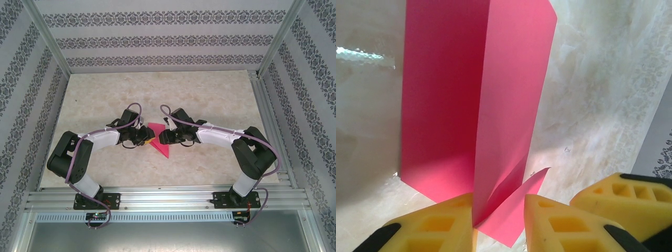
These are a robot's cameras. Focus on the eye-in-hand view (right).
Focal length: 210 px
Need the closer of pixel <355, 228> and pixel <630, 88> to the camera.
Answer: Pixel <355, 228>
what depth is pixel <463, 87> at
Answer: 7.7 centimeters
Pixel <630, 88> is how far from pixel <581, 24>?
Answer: 19.3 centimeters
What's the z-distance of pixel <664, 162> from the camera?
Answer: 59.0 centimeters
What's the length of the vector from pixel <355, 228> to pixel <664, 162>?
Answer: 73.6 centimeters
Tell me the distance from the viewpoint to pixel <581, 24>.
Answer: 16.1 centimeters
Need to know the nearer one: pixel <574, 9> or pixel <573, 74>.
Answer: Pixel <574, 9>
